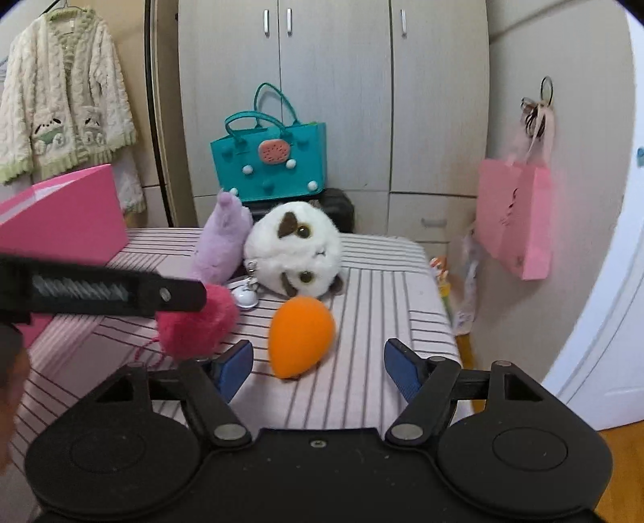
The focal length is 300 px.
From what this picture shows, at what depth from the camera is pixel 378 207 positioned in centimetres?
101.6

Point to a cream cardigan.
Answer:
(64, 109)

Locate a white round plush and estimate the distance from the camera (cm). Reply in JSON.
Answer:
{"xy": [294, 250], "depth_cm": 20.2}

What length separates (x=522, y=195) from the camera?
564 mm

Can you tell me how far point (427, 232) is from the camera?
105.3cm

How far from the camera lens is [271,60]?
0.752 m

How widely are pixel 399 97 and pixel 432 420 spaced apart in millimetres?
989

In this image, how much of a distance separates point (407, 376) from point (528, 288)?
74.6 centimetres

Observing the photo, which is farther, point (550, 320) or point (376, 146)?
point (376, 146)

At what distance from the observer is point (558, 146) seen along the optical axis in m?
0.468

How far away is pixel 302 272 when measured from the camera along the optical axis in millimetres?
209

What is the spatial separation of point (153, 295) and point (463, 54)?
1.089 metres

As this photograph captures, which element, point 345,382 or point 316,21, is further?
point 316,21

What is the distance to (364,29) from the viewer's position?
2.239ft

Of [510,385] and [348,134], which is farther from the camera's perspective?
[348,134]

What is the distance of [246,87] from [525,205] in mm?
870

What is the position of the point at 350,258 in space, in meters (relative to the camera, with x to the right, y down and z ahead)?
(0.033, -0.021, 0.300)

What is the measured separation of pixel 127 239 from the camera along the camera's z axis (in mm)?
338

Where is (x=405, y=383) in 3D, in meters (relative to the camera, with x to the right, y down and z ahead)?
(0.035, 0.041, 0.110)

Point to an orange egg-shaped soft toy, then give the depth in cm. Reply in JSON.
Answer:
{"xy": [300, 334], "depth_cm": 16.5}
